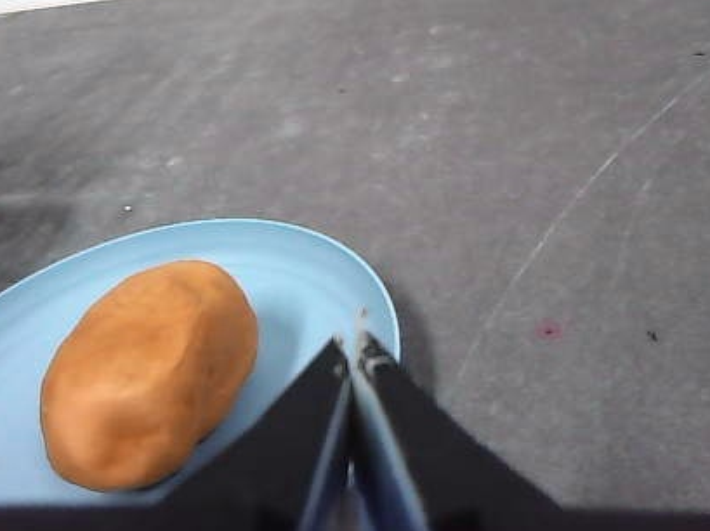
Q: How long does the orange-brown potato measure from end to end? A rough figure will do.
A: Approximately 3 inches
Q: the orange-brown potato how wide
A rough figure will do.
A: Approximately 2 inches
